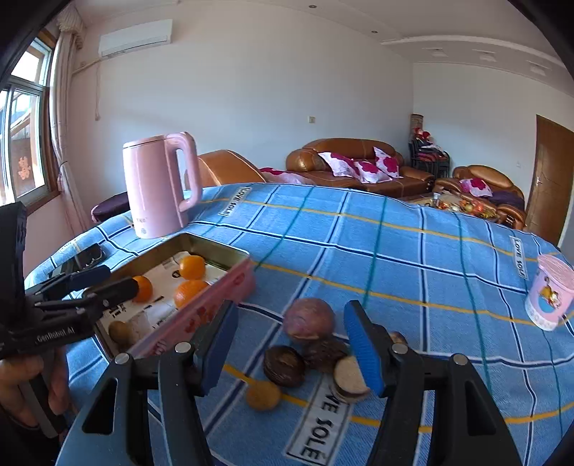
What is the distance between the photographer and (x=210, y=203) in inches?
19.64

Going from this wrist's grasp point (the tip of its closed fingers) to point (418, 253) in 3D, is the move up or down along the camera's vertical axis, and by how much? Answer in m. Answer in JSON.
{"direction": "up", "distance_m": 0.026}

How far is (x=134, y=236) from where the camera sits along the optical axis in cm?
41.4

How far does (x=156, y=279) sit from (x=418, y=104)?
4.82 meters

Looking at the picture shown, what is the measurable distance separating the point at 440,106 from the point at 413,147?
1099mm

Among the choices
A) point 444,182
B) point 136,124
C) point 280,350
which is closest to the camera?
point 280,350

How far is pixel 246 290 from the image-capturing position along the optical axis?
0.26 metres

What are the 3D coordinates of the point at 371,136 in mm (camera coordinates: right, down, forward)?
(1297, -1748, 2999)

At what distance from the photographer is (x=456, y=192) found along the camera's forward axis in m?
2.33

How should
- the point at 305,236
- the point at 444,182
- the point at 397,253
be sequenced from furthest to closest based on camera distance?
the point at 444,182 → the point at 305,236 → the point at 397,253

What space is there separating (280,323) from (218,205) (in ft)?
1.15

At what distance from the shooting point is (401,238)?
335 millimetres

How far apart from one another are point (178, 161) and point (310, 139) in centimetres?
251.7

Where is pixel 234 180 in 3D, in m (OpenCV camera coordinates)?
(-0.301, -0.360, 1.130)

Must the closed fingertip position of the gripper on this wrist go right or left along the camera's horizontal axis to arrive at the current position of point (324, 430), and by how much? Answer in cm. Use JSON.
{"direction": "right", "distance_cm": 2.5}

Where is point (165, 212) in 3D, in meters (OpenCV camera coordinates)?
(-0.259, -0.073, 0.405)

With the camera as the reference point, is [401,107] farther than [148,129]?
Yes

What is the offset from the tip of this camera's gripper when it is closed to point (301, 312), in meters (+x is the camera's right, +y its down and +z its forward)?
(0.009, 0.020, 0.054)

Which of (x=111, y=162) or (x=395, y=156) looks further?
(x=395, y=156)

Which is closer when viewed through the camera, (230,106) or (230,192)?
(230,192)

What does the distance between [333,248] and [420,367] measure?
0.912 ft

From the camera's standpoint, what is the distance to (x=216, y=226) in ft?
1.40

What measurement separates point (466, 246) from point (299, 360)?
1.104 feet

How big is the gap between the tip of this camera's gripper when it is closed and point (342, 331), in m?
0.11

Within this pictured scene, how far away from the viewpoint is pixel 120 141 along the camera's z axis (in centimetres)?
150.7

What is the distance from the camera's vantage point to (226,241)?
14.85 inches

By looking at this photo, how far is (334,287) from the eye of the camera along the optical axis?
0.27 meters
